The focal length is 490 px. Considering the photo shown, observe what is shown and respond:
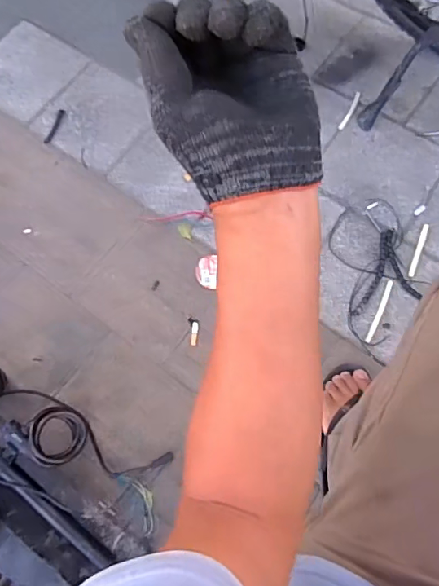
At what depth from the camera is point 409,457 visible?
1.429 feet

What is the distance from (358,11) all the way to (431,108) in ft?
1.09

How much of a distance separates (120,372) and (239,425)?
2.221 ft

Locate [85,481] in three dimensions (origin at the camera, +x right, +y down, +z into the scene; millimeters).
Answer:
(-235, 332, 911)

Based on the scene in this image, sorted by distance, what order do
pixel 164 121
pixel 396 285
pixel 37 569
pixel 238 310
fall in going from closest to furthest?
pixel 164 121
pixel 238 310
pixel 37 569
pixel 396 285

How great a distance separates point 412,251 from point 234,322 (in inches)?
29.91

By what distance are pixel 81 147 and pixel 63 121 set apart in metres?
0.10

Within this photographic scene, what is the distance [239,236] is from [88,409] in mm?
735

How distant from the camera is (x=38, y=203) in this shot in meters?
1.11

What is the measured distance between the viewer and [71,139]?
1.16 m

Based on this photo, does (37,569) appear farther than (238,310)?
Yes

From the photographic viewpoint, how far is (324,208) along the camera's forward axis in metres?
1.03

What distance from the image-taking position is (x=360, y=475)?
1.517ft

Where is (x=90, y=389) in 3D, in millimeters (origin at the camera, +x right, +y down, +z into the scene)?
(-243, 182, 973)

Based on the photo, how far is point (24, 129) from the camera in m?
1.18

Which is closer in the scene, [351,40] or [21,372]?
[21,372]

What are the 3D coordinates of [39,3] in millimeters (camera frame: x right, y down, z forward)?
(-464, -754, 1287)

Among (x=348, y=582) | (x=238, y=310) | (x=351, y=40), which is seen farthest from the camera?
(x=351, y=40)

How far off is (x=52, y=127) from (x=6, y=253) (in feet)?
1.07

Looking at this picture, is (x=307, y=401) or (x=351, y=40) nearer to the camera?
(x=307, y=401)

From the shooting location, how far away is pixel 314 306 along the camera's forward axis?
1.118ft

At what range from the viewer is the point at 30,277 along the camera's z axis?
1.06m

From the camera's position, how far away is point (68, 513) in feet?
2.89
